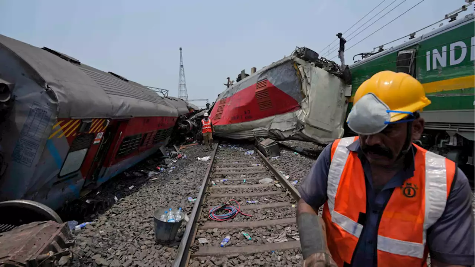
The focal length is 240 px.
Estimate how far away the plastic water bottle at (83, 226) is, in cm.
359.4
